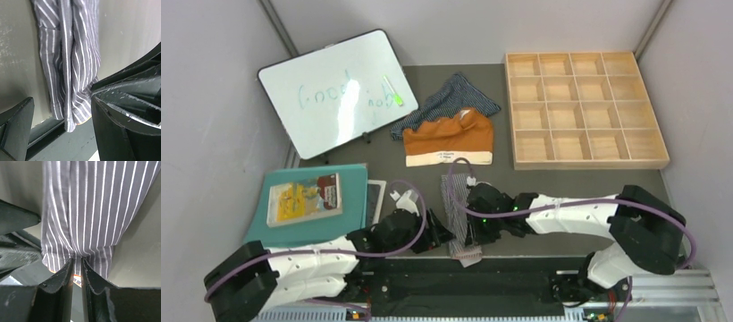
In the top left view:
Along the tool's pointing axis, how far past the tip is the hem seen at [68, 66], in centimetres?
2.2
